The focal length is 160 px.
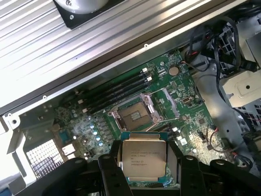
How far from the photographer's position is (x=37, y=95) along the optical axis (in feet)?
0.631

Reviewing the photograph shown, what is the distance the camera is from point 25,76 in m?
0.377

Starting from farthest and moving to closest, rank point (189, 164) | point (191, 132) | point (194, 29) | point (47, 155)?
point (191, 132), point (47, 155), point (194, 29), point (189, 164)

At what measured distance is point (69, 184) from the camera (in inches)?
3.47

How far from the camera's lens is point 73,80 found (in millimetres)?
190

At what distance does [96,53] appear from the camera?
36.7 centimetres

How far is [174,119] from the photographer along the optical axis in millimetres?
338

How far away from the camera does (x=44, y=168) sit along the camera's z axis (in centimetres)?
25.6

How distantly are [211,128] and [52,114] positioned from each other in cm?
32.1

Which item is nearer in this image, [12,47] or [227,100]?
[227,100]

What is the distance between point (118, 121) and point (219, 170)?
25.9 cm

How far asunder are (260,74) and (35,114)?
35.9cm

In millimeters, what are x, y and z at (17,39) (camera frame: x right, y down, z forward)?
(-265, -143, 372)

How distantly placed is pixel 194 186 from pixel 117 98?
277 millimetres

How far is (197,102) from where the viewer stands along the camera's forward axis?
335mm

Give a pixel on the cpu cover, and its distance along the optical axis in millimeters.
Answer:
[174, 108], 339 millimeters

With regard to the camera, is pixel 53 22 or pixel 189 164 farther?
pixel 53 22

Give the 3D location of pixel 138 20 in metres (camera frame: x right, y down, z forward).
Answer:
(0.019, -0.179, 0.358)
